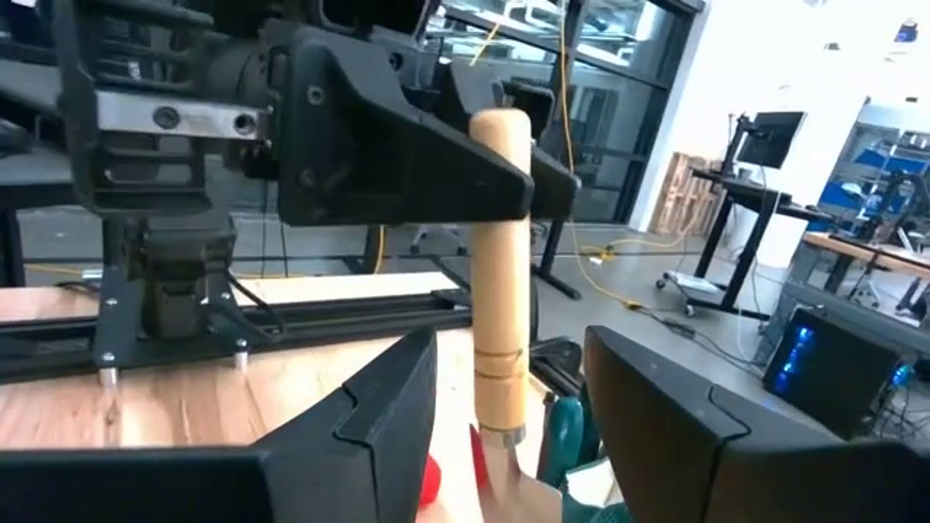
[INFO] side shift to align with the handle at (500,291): left by 0.3 centimeters
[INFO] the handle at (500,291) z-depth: 13.7 centimeters
